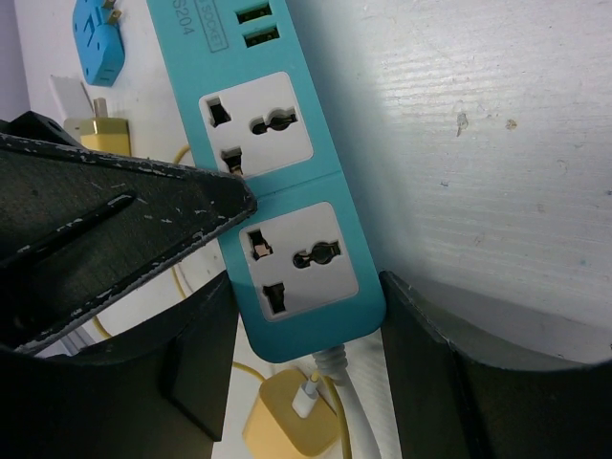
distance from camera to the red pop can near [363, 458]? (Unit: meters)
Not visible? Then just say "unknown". unknown
